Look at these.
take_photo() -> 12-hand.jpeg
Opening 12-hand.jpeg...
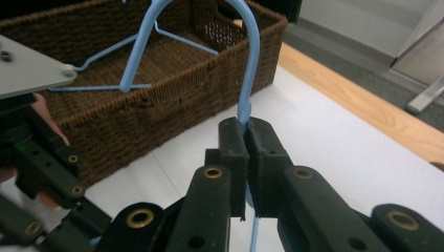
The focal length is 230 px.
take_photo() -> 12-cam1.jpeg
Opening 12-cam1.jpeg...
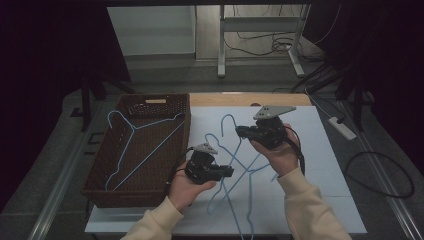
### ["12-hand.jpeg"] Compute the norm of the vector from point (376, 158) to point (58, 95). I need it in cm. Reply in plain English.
My estimate is 52.4 centimeters.

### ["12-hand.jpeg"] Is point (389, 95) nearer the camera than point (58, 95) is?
no

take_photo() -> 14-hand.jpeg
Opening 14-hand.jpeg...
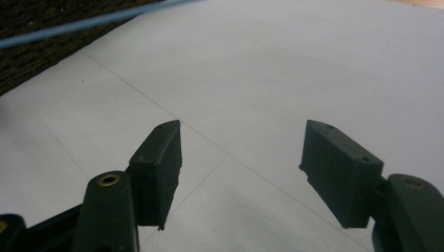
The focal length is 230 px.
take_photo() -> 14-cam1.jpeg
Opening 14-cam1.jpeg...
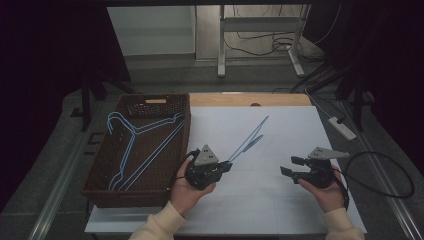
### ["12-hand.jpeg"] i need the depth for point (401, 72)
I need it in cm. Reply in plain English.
143.8 centimeters or so.

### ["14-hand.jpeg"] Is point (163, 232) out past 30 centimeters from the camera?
no

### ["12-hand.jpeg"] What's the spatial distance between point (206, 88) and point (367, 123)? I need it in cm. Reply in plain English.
Approximately 25.9 centimeters.

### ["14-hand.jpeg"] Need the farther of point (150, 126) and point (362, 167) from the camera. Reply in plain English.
Point (150, 126) is further.

